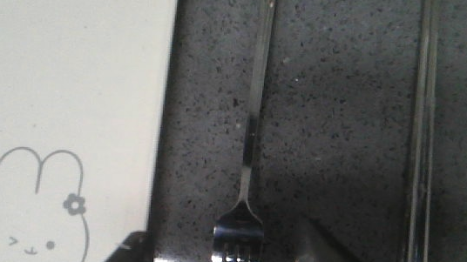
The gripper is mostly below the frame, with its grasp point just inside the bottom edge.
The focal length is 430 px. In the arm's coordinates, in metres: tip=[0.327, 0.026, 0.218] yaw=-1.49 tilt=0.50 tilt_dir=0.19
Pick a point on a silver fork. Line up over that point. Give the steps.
Silver fork: pixel (250, 144)
Spot straight below the gripper: (241, 233)
Offset right in the image ≈ 0.006 m
Offset up in the image ≈ 0.046 m
Image right, in the arm's axes = (cos(yaw), sin(yaw)) = (cos(-1.49), sin(-1.49)) = (0.081, -0.997)
Image up, in the arm's axes = (-sin(yaw), cos(yaw)) = (0.997, 0.081)
Move = offset right · image right + offset up · image up = 0.006 · (0.081, -0.997) + 0.046 · (0.997, 0.081) = (0.046, -0.002) m
Target = tip + move = (0.327, 0.026) + (0.046, -0.002) = (0.373, 0.024) m
Distance to move = √(0.046² + (-0.002)²) = 0.046 m
Lined up before the move (within 0.02 m)? 0.046 ≥ 0.02, so no
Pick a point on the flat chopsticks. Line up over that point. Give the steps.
Flat chopsticks: pixel (422, 127)
Spot straight below the gripper: (241, 233)
Offset right in the image ≈ 0.095 m
Offset up in the image ≈ 0.053 m
Image right, in the arm's axes = (cos(yaw), sin(yaw)) = (cos(-1.49), sin(-1.49)) = (0.081, -0.997)
Image up, in the arm's axes = (-sin(yaw), cos(yaw)) = (0.997, 0.081)
Move = offset right · image right + offset up · image up = 0.095 · (0.081, -0.997) + 0.053 · (0.997, 0.081) = (0.061, -0.090) m
Target = tip + move = (0.327, 0.026) + (0.061, -0.090) = (0.388, -0.064) m
Distance to move = √(0.061² + (-0.090)²) = 0.109 m
Lined up before the move (within 0.02 m)? 0.109 ≥ 0.02, so no
